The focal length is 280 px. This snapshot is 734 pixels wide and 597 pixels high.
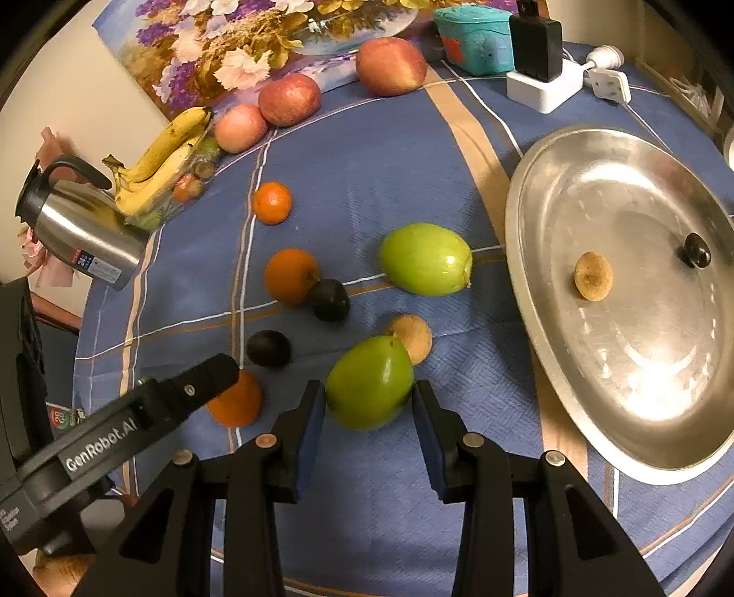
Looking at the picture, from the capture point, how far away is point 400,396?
0.373 ft

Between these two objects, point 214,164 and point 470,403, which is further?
point 214,164

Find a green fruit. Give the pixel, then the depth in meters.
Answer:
(369, 382), 0.110 meters

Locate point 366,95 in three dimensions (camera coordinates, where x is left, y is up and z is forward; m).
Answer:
(-0.001, 0.256, 0.254)

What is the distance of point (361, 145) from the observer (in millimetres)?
219

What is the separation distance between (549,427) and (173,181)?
44.3cm

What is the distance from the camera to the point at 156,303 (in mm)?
268

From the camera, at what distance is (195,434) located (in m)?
0.190

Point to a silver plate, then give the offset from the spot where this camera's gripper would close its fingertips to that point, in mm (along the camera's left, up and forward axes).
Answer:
(542, 193), offset (-106, 111, 6)

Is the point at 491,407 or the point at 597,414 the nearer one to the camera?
the point at 597,414

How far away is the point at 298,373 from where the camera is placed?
0.173 m

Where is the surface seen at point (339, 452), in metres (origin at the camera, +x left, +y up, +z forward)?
(0.015, -0.079, 0.148)

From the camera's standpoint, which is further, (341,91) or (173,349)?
(341,91)

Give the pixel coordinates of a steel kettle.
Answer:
(76, 225)

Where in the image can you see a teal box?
(472, 39)

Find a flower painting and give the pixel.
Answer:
[239, 41]

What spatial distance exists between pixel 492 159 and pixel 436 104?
9.9cm

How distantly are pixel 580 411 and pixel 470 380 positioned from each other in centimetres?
6.1

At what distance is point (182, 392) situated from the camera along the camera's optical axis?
103mm

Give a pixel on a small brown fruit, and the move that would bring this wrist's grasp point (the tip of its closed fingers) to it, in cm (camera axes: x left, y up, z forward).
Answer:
(411, 336), offset (-2.1, 2.6, 0.7)

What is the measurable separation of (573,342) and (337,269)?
0.153 metres

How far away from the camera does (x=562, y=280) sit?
13.2cm

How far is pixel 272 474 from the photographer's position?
0.219 feet
